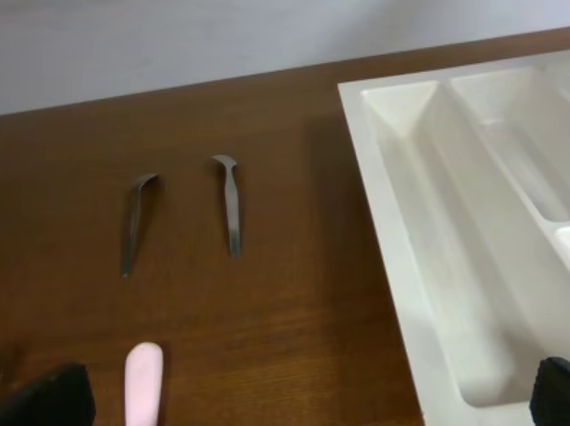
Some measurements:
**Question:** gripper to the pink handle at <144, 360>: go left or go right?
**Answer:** left

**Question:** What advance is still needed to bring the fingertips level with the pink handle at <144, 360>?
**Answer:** approx. 13.8 centimetres

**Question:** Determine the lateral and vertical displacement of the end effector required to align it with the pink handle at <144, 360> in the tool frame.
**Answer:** left 10.1 centimetres, then down 12.2 centimetres

